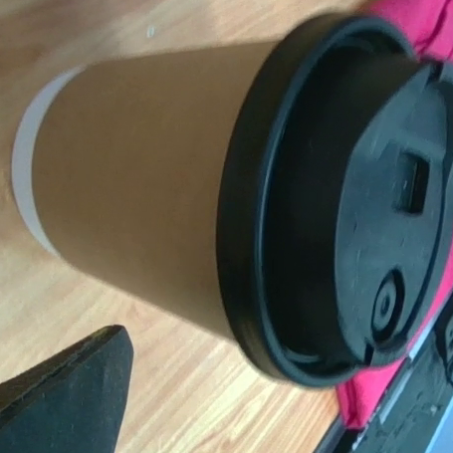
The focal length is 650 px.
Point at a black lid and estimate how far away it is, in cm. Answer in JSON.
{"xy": [351, 139], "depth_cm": 12.2}
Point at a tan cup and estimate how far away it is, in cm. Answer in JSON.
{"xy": [125, 129], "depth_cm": 14.9}
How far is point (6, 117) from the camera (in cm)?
17.1
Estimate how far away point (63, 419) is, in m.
0.108
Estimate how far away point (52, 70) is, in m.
0.180
